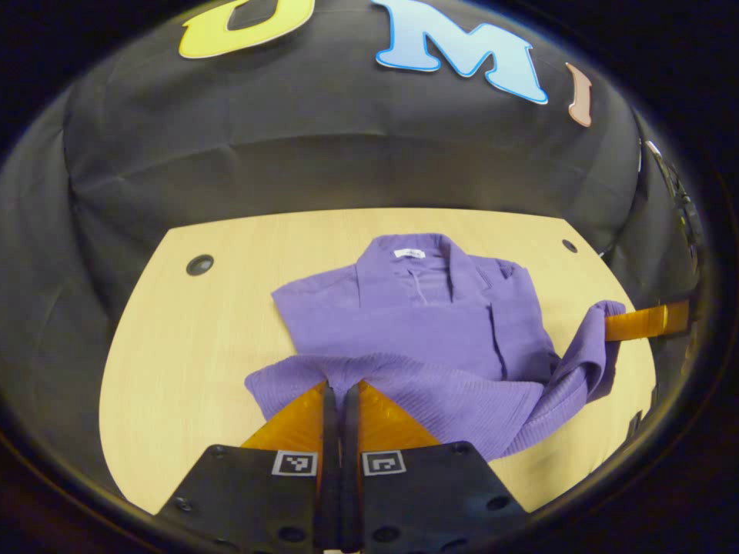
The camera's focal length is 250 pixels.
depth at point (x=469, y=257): 412 mm
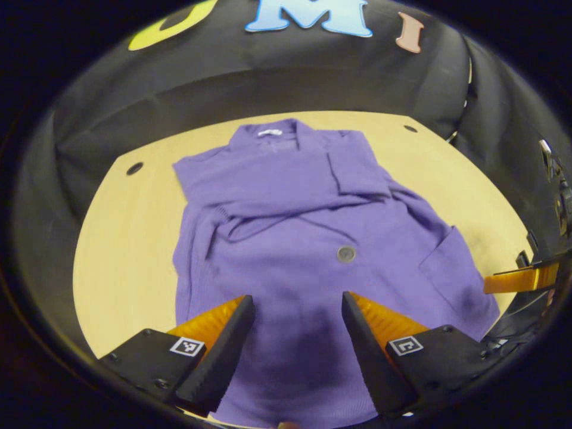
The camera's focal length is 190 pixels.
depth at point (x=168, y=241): 244 mm
